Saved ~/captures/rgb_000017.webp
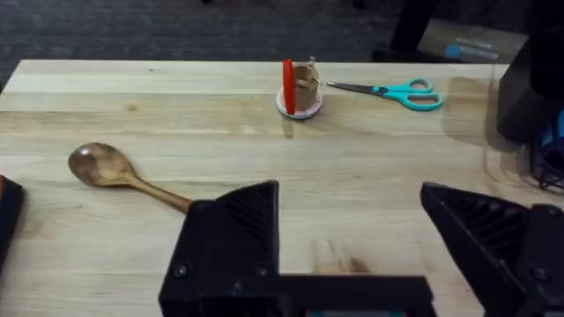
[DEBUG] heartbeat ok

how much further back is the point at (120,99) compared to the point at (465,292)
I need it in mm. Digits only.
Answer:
157
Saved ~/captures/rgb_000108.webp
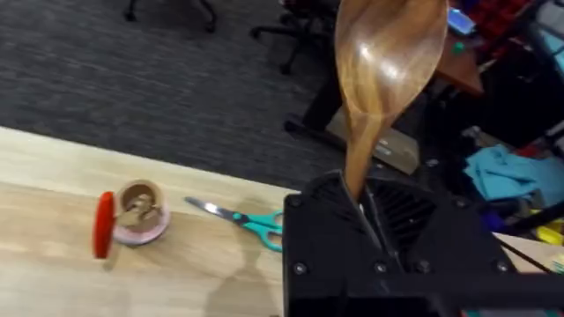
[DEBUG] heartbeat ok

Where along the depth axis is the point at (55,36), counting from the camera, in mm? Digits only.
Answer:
1850
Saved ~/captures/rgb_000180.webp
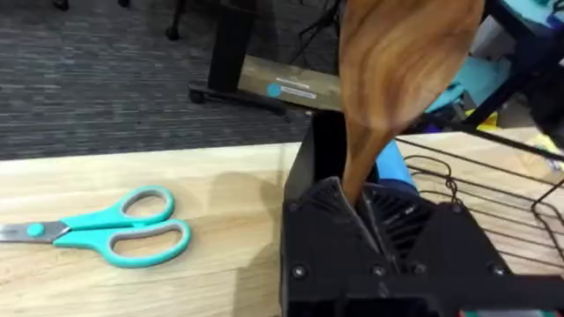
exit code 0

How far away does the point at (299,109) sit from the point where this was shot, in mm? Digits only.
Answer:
2020
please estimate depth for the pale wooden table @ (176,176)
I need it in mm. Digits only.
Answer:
338
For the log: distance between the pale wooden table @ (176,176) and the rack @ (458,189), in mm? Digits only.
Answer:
390
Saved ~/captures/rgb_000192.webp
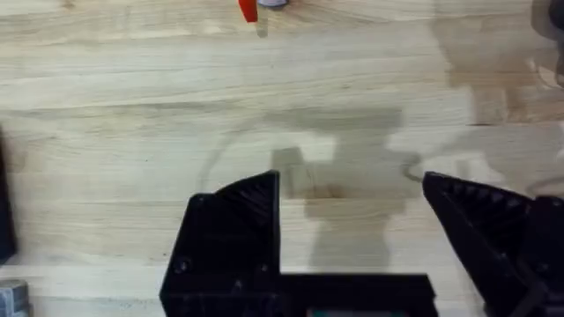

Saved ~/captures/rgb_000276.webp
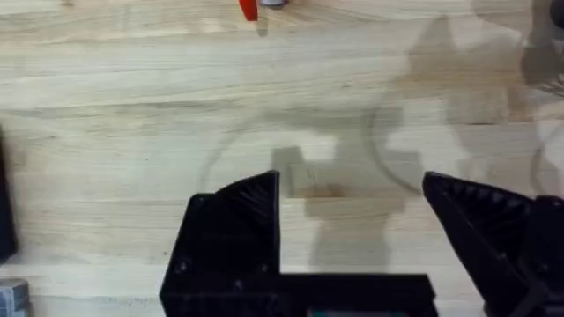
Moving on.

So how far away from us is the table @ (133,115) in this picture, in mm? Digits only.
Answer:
456
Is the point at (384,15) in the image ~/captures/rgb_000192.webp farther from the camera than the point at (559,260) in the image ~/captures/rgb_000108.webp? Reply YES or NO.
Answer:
NO.
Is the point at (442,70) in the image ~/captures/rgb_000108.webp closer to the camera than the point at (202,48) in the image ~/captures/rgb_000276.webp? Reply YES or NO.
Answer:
NO.
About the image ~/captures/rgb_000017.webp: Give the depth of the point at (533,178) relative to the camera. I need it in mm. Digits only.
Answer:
504
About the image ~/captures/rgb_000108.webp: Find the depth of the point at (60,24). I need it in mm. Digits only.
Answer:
1920
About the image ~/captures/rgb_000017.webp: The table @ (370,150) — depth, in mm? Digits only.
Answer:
527
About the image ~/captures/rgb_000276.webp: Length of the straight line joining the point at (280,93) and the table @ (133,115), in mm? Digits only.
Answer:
211
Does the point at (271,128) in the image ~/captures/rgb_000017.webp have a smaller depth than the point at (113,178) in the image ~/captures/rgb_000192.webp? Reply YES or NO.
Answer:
NO.
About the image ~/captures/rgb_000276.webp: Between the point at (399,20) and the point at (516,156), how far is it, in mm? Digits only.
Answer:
230
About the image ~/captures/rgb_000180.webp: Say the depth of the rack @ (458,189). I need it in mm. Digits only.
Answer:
465
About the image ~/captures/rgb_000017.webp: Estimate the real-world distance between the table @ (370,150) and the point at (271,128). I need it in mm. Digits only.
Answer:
168
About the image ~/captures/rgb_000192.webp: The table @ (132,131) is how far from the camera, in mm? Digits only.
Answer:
456
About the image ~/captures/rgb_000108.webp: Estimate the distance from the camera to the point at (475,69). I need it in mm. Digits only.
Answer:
1683
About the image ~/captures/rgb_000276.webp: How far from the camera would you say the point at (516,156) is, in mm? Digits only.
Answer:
408
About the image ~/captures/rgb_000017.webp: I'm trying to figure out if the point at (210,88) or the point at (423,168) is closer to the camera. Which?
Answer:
point at (423,168)
